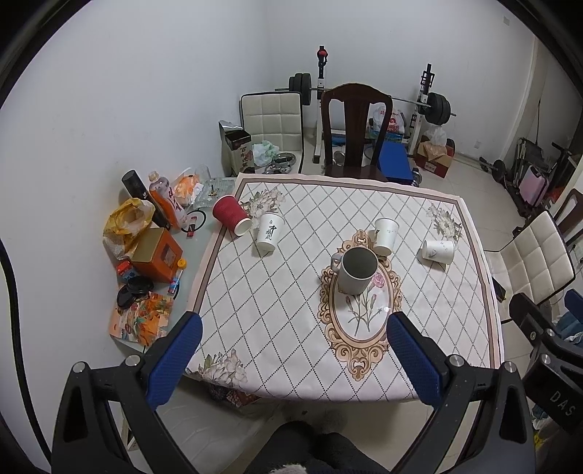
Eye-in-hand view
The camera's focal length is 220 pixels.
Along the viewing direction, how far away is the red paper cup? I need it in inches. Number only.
24.2
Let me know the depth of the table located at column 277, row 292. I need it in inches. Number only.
21.6
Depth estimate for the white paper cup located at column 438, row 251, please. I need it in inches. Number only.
20.6
